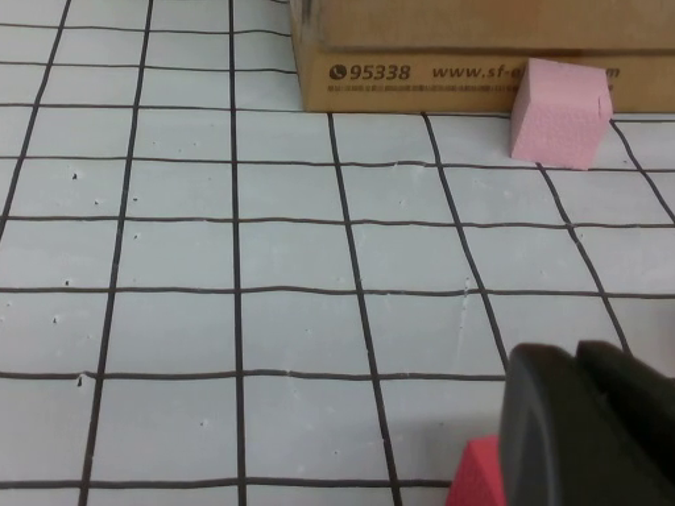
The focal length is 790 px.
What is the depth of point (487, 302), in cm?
31.5
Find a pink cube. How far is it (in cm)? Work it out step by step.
Position in the image: (564, 104)
Edge pixels: (554, 165), (569, 64)
Span in pixels = √((569 - 554)² + (165 - 64)²) = 102 px
True span ≈ 4.8 cm
Distance from the camera = focal length × true span / span in pixels = 790 × 4.8 / 102 = 37.2 cm
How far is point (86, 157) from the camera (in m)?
0.371
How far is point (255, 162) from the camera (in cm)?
37.4
